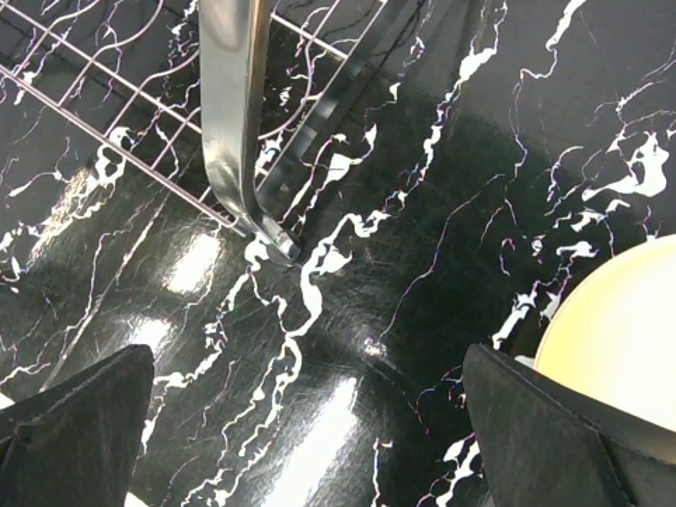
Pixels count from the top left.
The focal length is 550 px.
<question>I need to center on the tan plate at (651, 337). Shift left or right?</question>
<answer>Right, judging by the image.</answer>
